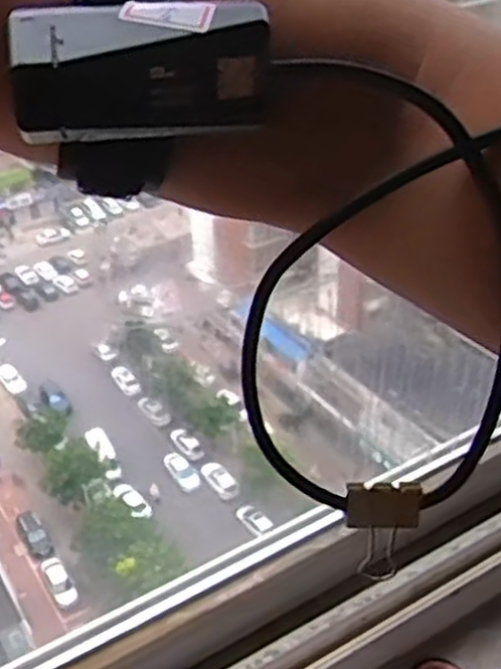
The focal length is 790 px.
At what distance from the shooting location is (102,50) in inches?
7.90

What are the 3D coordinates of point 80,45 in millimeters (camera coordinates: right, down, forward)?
(-43, -72, 202)

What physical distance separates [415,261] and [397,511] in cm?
8.5

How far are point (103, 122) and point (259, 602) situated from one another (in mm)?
440

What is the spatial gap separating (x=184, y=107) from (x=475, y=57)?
114 mm

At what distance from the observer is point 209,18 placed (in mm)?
212

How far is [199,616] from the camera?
0.55m

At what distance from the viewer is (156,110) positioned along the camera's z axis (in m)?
0.21

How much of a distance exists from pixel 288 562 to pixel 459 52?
0.41 meters

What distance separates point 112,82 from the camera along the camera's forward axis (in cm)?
20.4

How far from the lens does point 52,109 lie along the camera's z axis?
203 millimetres

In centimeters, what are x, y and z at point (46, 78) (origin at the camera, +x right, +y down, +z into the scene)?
(-5.1, -6.4, 19.9)

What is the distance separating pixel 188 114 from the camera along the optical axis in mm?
216

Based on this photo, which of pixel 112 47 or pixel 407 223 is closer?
pixel 112 47

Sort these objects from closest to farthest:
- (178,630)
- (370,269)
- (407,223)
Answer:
(407,223) < (370,269) < (178,630)

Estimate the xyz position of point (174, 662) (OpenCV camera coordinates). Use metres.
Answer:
(-0.054, 0.233, 0.548)

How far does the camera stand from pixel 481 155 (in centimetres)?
23.6

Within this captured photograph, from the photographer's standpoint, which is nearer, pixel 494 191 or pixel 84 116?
pixel 84 116

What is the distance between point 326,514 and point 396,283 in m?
0.34

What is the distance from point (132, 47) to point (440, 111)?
0.09m

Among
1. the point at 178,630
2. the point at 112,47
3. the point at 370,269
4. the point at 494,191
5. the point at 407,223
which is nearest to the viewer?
the point at 112,47

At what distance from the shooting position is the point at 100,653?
1.698 ft

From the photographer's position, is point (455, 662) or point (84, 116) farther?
point (455, 662)
